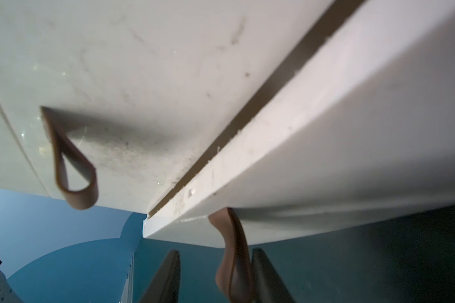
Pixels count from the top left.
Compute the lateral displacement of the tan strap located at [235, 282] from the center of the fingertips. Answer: 1.1 cm to the right
